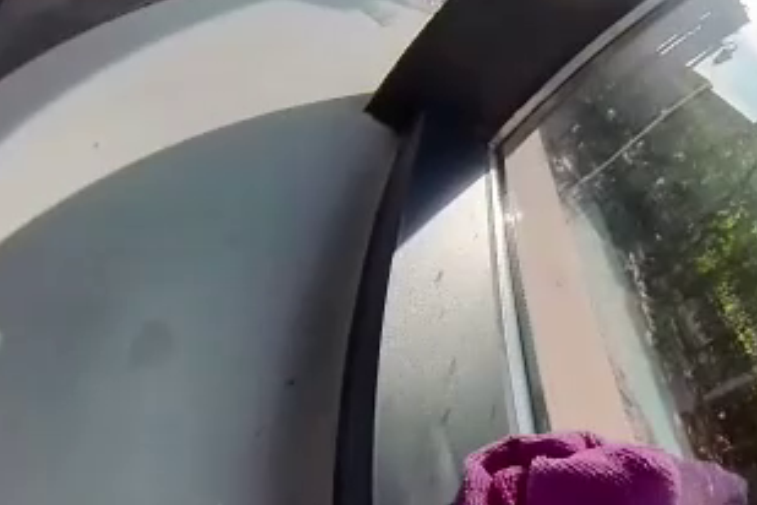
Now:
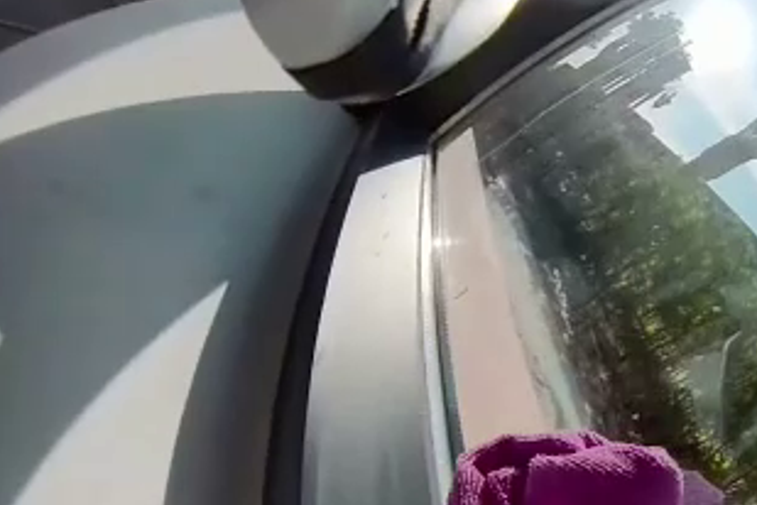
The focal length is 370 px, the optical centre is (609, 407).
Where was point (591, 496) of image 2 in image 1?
on the gripper
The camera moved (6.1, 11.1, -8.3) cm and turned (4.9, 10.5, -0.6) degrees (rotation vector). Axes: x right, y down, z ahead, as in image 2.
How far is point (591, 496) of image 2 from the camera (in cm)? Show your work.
Same point in image 1: it moves with the camera, so can't triangulate
Estimated depth: about 10.7 cm
